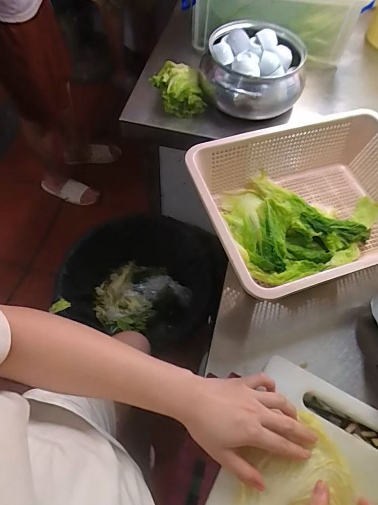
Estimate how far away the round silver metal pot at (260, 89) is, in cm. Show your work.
Edges: (199, 69), (305, 69)
Physical size ≈ 20.9 cm
Size in pixels = 305 - 199 = 106 px
Focal length ≈ 340 px
Depth = focal length × physical size / size in pixels = 340 × 20.9 / 106 = 67.0 cm
